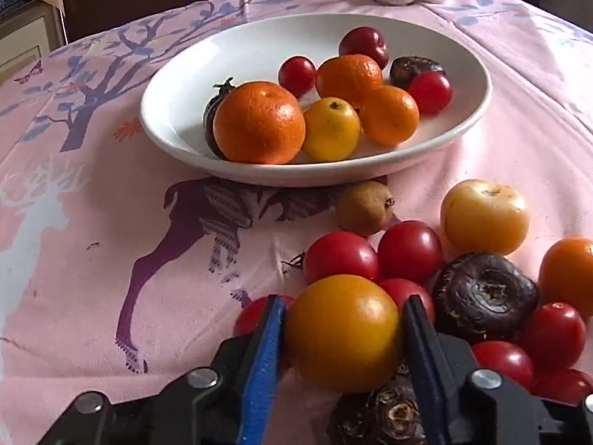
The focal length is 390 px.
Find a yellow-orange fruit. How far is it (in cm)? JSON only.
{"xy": [343, 332], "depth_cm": 10.3}
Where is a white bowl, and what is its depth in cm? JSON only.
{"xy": [174, 101], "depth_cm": 26.8}
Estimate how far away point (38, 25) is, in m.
0.800
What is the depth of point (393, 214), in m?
0.205
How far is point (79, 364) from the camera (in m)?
0.139
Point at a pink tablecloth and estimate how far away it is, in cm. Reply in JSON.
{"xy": [36, 251], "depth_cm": 18.7}
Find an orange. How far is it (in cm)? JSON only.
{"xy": [574, 273], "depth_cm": 13.7}
